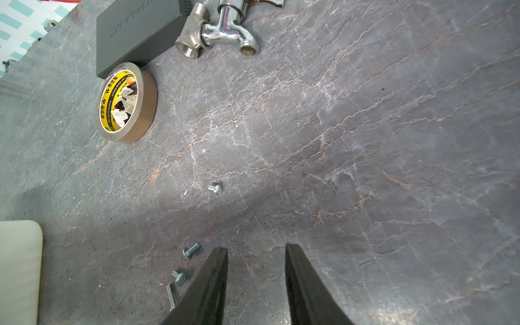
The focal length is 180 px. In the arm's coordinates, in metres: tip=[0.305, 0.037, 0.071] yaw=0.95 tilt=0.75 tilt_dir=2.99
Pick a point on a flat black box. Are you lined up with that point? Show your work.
Flat black box: pixel (135, 28)
Going straight down, the gripper lands at: (286, 236)
Error right in the image ≈ -0.191 m
Error up in the image ≈ 0.234 m
Image right, in the arm's axes = (cos(yaw), sin(yaw)) = (cos(0.95), sin(0.95)) = (0.582, 0.813)
Image up, in the arm's axes = (-sin(yaw), cos(yaw)) = (-0.813, 0.582)
Move = error right × image right + error up × image up = -0.191 × (0.582, 0.813) + 0.234 × (-0.813, 0.582) = (-0.301, -0.019) m
Target = tip + move = (0.305, 0.037) + (-0.301, -0.019) = (0.004, 0.018) m
Distance to move = √((-0.301)² + (-0.019)²) = 0.302 m
Lined up (within 0.02 m)? 0.302 ≥ 0.02, so no
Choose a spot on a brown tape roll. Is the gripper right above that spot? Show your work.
Brown tape roll: pixel (126, 103)
Going straight down, the gripper lands at: (286, 236)
Error right in the image ≈ -0.197 m
Error up in the image ≈ 0.138 m
Image right, in the arm's axes = (cos(yaw), sin(yaw)) = (cos(0.95), sin(0.95)) = (0.582, 0.813)
Image up, in the arm's axes = (-sin(yaw), cos(yaw)) = (-0.813, 0.582)
Move = error right × image right + error up × image up = -0.197 × (0.582, 0.813) + 0.138 × (-0.813, 0.582) = (-0.227, -0.080) m
Target = tip + move = (0.305, 0.037) + (-0.227, -0.080) = (0.078, -0.043) m
Distance to move = √((-0.227)² + (-0.080)²) = 0.241 m
Lined up (within 0.02 m)? 0.241 ≥ 0.02, so no
